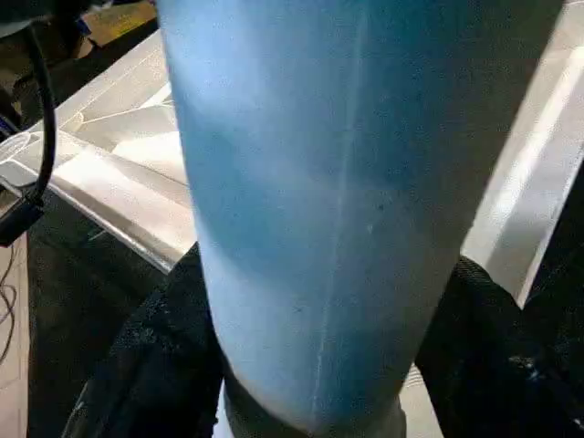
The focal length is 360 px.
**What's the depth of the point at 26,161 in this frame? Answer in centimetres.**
Roughly 40.0 centimetres.

